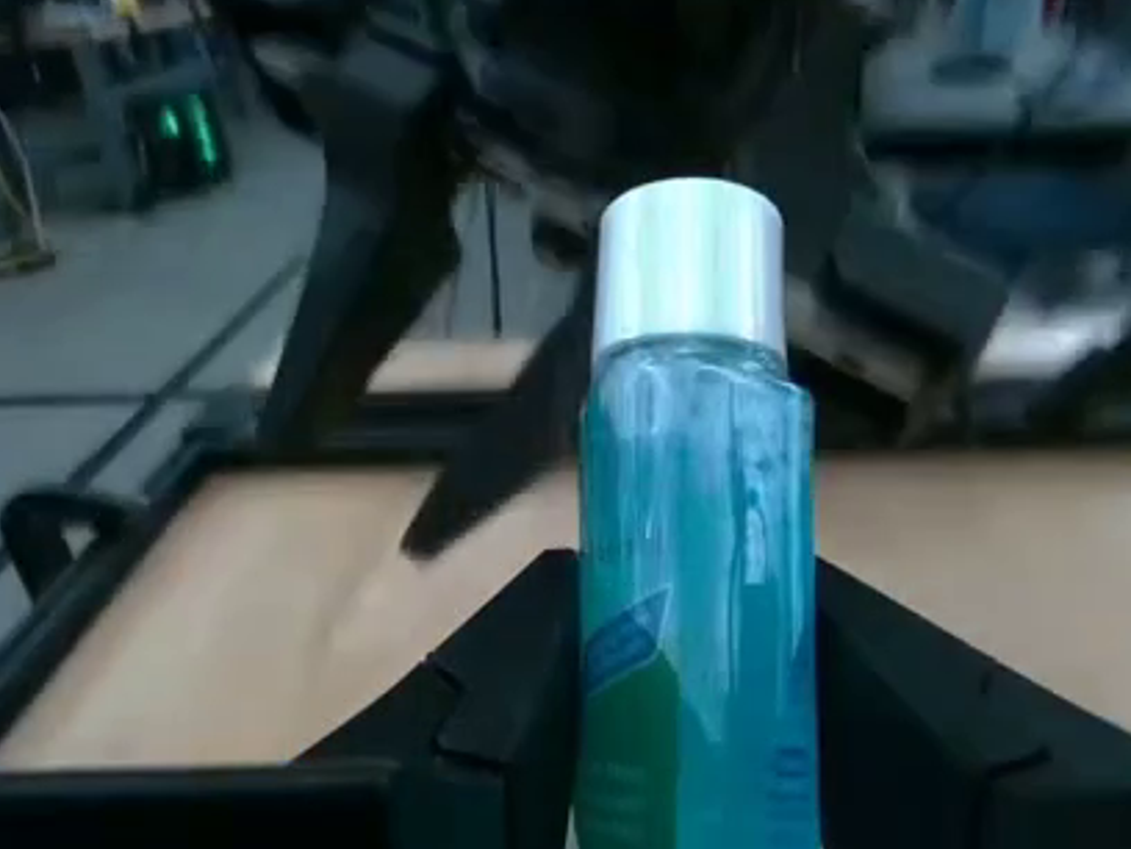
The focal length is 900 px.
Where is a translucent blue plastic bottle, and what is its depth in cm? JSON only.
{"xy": [694, 772], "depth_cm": 8.0}
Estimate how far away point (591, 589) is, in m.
0.090
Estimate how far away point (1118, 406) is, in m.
0.521
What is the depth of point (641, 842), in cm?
8.0
